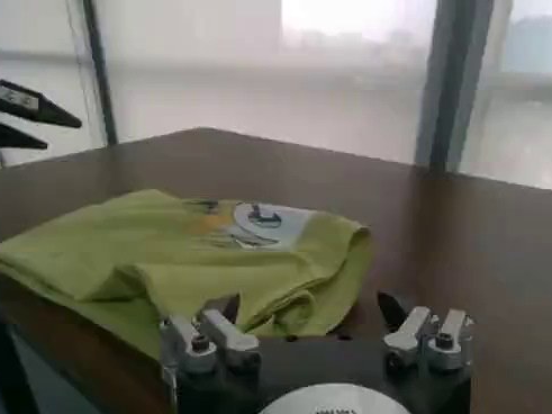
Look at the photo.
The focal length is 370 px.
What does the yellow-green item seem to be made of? Soft fabric
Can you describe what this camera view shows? A yellow-green item with a printed design lies on a dark brown table, with gripper jaws at the bottom of the view. Another dark, pointed gripper reaches in from the left. Behind the table are bright windows with pale blinds and dark upright frames.
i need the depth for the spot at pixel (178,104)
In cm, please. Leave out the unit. 122
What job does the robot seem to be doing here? Folding a garment
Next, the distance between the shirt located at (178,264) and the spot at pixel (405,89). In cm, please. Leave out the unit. 71
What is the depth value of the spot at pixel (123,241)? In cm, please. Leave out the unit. 33
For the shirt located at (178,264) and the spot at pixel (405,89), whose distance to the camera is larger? spot at pixel (405,89)
